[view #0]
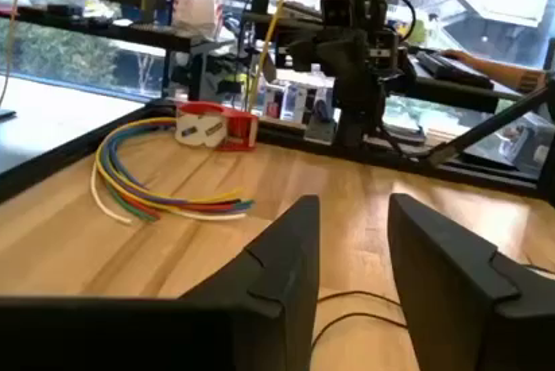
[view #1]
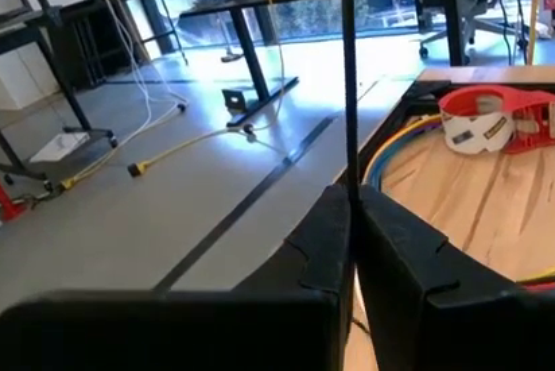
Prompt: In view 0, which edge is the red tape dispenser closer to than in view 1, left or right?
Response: left

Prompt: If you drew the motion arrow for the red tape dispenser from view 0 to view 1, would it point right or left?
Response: right

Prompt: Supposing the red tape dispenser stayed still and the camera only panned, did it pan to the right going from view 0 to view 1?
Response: no

